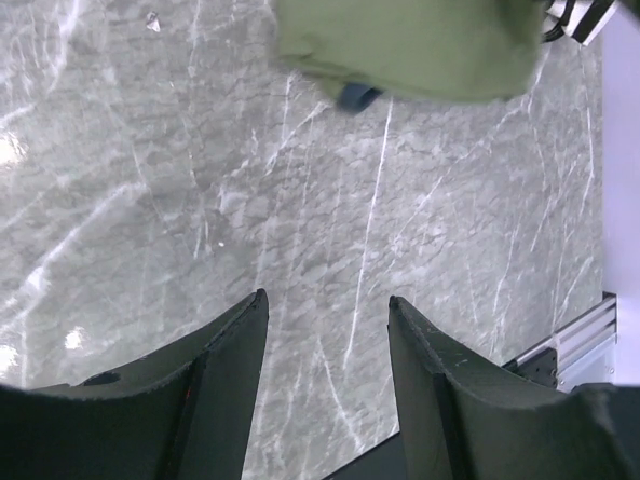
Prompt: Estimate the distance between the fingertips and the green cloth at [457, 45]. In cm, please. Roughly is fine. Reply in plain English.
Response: The fingertips are 30 cm from the green cloth.

